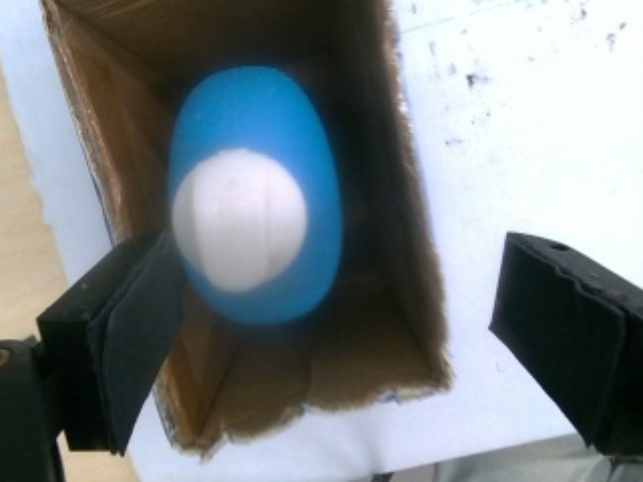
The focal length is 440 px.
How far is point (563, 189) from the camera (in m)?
0.288
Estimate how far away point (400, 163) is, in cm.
13.5
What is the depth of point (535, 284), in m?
0.086
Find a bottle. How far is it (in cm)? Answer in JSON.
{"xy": [318, 191], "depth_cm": 12.6}
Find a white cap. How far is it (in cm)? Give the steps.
Position in the image: (240, 223)
Opposite edges: (193, 171), (288, 266)
Size in pixels = √((288 - 193)² + (266 - 171)²) = 134 px
True size ≈ 3.2 cm
Depth = focal length × true size / size in pixels = 440 × 3.2 / 134 = 10.5 cm
